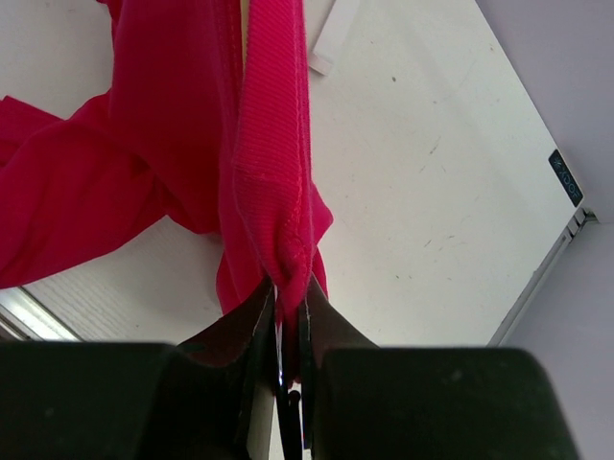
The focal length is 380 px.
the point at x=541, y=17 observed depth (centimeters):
53.8
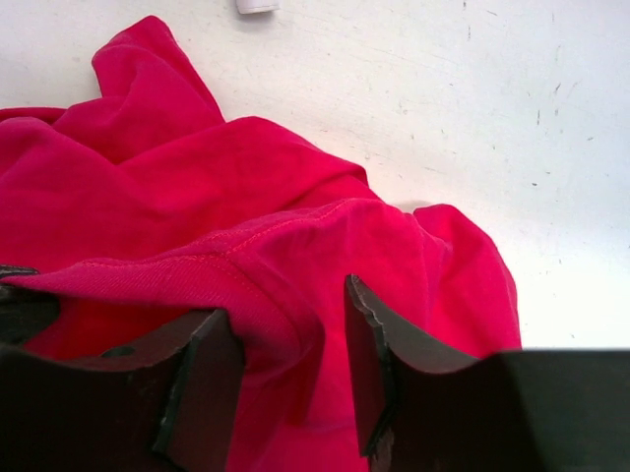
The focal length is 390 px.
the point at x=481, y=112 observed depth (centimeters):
34.9
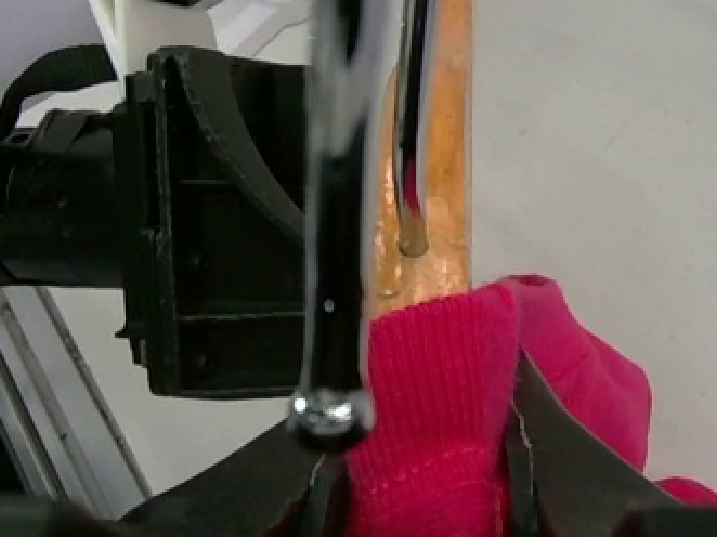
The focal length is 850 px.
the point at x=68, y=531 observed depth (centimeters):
4.2
